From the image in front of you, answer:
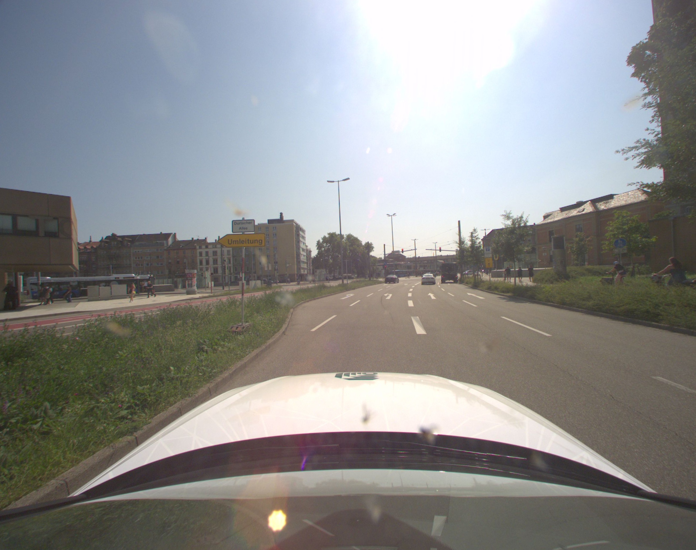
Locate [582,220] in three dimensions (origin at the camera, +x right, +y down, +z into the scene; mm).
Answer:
(43311, -9798, 49071)

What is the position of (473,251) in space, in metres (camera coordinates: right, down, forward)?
(13.25, -2.35, 28.54)

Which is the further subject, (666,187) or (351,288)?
(351,288)

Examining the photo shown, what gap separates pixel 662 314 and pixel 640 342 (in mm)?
2188

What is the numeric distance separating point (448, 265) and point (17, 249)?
42877mm

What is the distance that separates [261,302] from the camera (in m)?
12.4

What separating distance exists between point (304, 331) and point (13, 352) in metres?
5.04

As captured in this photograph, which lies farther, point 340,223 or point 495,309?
point 340,223

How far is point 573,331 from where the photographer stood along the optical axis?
6574 mm

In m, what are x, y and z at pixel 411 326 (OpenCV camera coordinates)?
(1.73, 1.54, 7.64)

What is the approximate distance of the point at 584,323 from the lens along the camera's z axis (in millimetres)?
7523

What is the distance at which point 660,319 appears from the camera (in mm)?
6922

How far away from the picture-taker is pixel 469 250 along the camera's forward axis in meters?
28.8

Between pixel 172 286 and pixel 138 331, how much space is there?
53887 mm

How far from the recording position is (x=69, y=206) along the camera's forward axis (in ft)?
59.1

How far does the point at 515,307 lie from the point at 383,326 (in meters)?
7.09

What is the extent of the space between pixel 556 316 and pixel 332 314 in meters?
7.87

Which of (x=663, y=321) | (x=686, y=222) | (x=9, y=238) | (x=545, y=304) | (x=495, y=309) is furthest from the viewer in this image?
(x=9, y=238)

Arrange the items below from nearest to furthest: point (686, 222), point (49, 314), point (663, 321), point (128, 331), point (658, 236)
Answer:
point (128, 331)
point (686, 222)
point (663, 321)
point (49, 314)
point (658, 236)

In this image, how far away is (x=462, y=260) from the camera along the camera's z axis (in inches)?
1508

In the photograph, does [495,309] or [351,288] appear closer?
[495,309]

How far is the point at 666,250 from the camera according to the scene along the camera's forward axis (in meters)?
21.3

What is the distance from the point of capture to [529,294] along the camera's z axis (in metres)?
13.4
